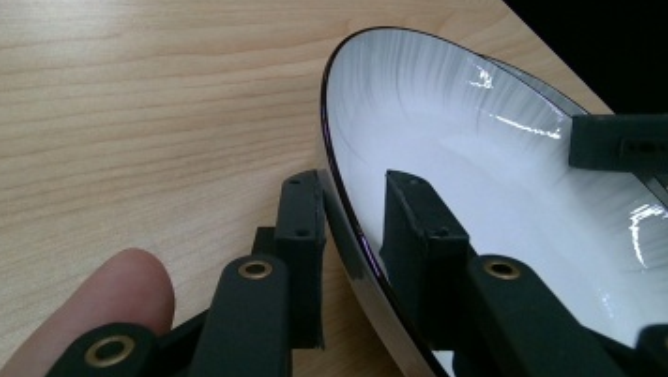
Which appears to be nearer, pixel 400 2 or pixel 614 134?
pixel 614 134

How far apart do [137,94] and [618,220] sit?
21.8 centimetres

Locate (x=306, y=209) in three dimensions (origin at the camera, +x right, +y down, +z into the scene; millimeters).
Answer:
(-6, 4, 87)

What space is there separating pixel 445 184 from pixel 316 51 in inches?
4.09

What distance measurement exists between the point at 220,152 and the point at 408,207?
0.099m

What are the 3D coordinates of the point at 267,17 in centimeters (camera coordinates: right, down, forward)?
(-3.7, -9.5, 22.3)

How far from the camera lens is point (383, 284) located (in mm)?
80

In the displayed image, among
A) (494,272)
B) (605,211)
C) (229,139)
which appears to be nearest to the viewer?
(494,272)

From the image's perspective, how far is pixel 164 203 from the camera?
0.143 metres

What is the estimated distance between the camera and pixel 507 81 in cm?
19.9

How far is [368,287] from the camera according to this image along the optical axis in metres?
0.085

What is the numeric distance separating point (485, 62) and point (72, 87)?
0.590 ft

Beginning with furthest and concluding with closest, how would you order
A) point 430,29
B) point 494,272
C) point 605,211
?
point 430,29, point 605,211, point 494,272

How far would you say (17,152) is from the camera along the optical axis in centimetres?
13.1

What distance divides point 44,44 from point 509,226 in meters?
0.210

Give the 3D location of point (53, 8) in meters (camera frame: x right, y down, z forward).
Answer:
(-0.121, -0.078, 0.169)

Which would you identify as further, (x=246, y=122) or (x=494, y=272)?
(x=246, y=122)

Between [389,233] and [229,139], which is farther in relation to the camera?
[229,139]

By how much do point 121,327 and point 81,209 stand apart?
0.089 m

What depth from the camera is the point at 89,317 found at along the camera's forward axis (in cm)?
7.1

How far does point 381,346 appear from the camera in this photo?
0.483 ft

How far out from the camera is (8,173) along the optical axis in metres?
0.127

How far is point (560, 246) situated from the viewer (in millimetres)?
186
